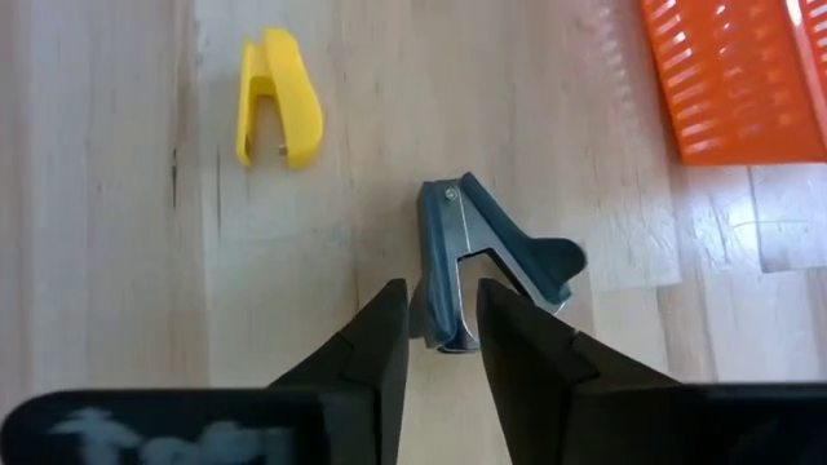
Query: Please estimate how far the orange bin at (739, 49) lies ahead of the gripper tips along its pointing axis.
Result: Approx. 54mm.
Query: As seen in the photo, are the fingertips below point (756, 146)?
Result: Yes.
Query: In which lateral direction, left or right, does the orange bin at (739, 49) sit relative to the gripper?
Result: Right.
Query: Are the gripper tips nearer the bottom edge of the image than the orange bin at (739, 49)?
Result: Yes.
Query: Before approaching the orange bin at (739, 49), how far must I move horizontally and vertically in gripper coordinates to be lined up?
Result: 98mm right / 64mm up.
